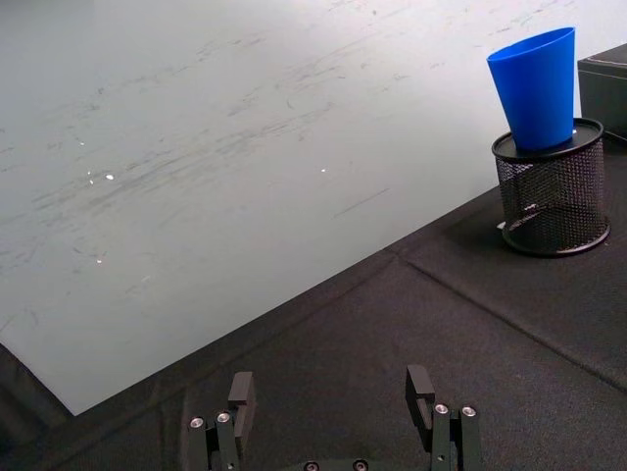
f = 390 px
Could you estimate how far the spot at pixel x=607, y=343 is from the camera? around 25.4 cm
How much more depth does the spot at pixel x=569, y=356 have than the spot at pixel x=229, y=436? around 11.4 cm
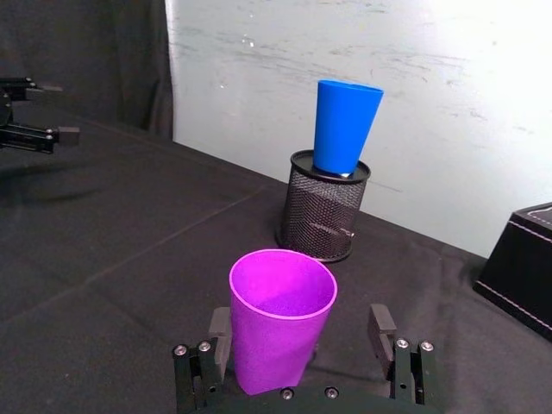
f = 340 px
Could you estimate how far the spot at pixel x=135, y=217 is from the camera? around 39.3 cm
How much more depth does the spot at pixel x=444, y=126 have than the spot at pixel x=455, y=361? around 37.3 cm
